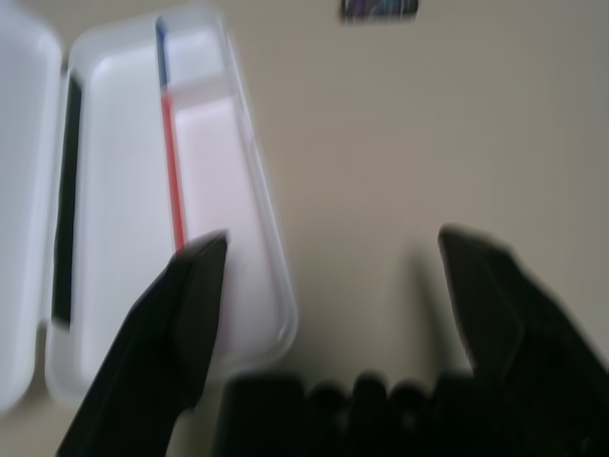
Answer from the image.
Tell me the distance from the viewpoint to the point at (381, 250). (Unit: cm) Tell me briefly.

Close to 14.5 centimeters.

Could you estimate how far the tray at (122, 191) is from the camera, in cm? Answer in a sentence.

The depth is 16.7 centimeters.

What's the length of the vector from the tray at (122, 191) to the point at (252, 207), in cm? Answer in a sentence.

It comes to 6.0 centimeters.

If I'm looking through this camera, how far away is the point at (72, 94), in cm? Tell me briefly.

19.0 centimeters from the camera.

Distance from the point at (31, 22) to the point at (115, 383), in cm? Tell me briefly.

Straight line: 20.9 centimeters.

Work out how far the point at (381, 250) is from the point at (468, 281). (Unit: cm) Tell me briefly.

Close to 4.6 centimeters.

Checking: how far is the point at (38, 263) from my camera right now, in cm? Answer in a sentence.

Its depth is about 14.3 centimeters.

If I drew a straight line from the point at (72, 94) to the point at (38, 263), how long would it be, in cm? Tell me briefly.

roughly 9.7 centimeters

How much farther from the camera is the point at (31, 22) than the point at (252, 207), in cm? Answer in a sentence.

My estimate is 2.8 centimeters.

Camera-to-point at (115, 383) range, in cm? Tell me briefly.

6.6 centimeters, roughly.

